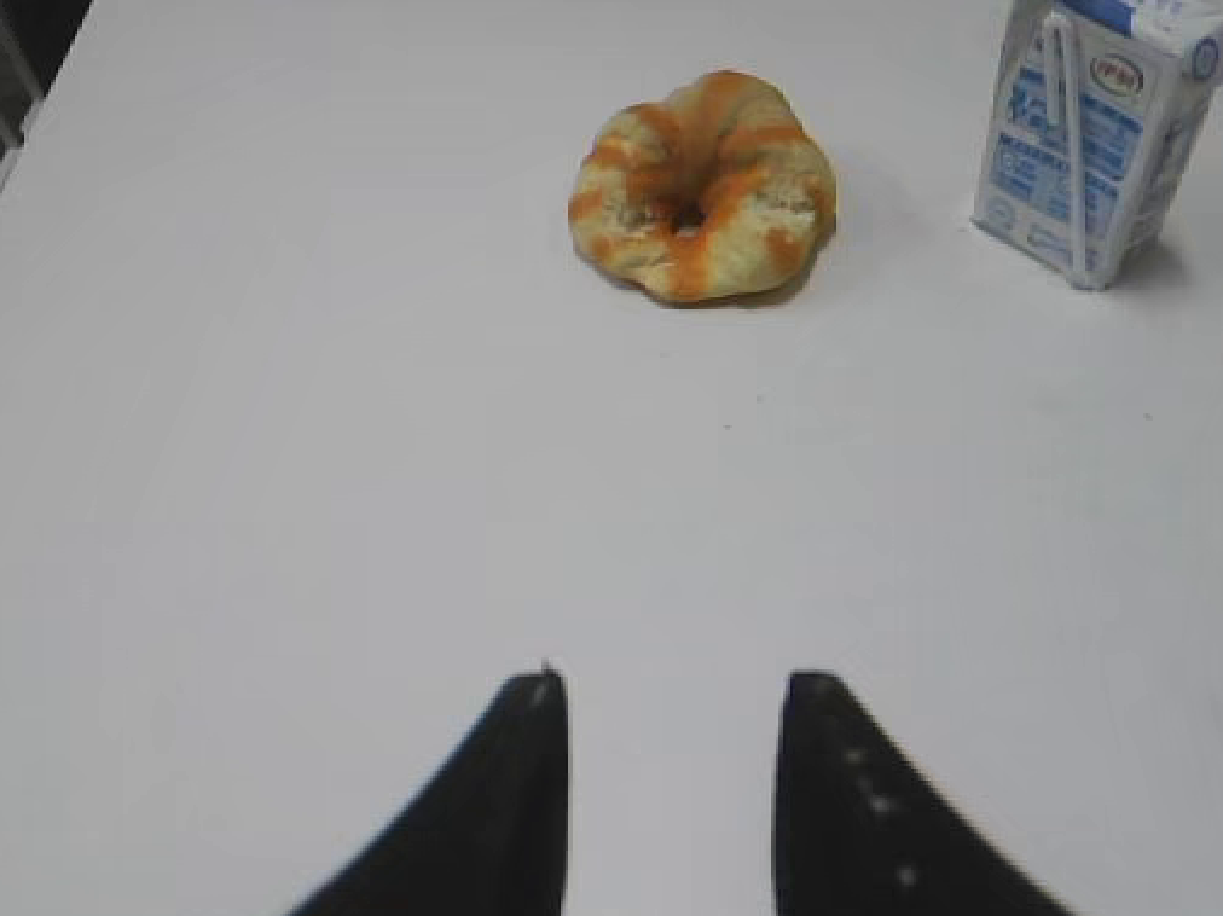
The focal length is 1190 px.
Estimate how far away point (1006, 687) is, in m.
0.349
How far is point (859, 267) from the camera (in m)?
0.462
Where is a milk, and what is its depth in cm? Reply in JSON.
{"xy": [1115, 47], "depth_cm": 37.6}
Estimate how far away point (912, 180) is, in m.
0.494
